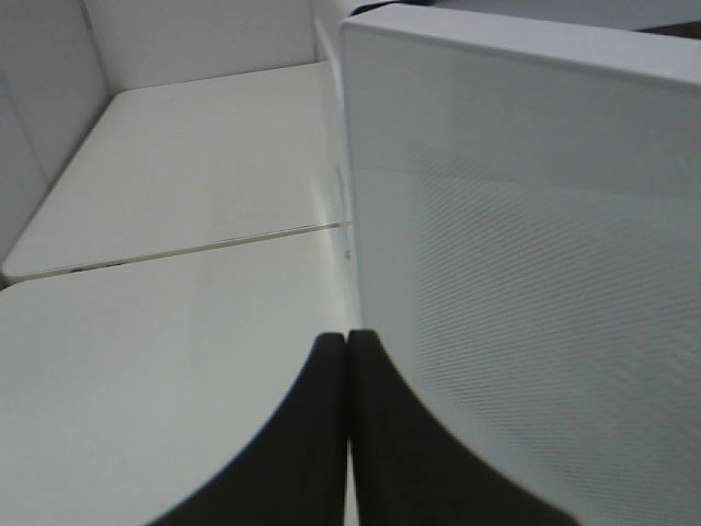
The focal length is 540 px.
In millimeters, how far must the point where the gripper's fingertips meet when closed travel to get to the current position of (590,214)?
104

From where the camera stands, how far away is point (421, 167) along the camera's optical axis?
233 millimetres

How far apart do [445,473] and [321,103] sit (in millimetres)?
852

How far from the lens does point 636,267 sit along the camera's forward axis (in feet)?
0.561

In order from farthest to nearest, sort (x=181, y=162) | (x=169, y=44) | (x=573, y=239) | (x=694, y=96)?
(x=169, y=44)
(x=181, y=162)
(x=573, y=239)
(x=694, y=96)

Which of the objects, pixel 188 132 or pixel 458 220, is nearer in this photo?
pixel 458 220

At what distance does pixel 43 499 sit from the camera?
1.140ft

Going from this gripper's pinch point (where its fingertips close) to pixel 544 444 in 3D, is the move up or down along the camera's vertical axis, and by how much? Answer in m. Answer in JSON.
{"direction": "down", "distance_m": 0.060}

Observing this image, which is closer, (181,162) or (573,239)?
(573,239)

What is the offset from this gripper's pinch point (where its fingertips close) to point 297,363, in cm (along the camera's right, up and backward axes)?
(-4.0, -6.5, -30.1)

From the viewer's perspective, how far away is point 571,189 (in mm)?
178

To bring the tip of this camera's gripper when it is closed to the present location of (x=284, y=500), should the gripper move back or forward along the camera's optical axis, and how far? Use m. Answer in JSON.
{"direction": "back", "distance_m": 0.058}

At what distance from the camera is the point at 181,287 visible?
0.519m

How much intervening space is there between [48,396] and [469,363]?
33.6 centimetres

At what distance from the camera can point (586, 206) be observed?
17.6 centimetres

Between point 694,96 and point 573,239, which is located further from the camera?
point 573,239

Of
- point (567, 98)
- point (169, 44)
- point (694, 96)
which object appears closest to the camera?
point (694, 96)

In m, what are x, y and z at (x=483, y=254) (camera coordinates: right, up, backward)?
(0.056, -0.007, -0.224)

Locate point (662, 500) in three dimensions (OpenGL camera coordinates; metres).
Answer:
(0.116, -0.097, -0.202)

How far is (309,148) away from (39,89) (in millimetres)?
367

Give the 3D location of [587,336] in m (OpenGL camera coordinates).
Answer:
(0.087, -0.036, -0.198)

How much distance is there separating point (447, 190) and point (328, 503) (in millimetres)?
176

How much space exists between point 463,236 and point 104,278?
43.2cm

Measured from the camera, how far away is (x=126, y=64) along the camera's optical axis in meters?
0.991

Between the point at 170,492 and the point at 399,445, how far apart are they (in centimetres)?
32.0

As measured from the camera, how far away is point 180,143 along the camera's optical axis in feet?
2.650

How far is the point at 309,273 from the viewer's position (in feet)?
1.690
